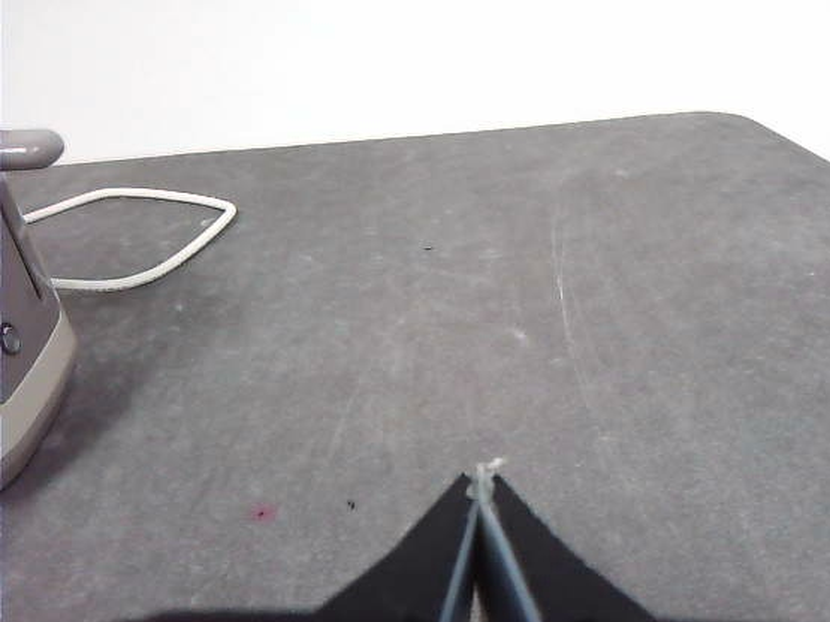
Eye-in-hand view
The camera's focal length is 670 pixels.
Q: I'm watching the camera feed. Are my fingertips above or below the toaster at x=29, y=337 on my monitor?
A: below
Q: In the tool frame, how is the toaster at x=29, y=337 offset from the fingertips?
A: 0.203 metres left / 0.028 metres down / 0.167 metres forward
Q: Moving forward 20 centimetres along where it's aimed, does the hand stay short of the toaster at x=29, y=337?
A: nope
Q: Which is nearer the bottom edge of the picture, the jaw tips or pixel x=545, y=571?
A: pixel x=545, y=571
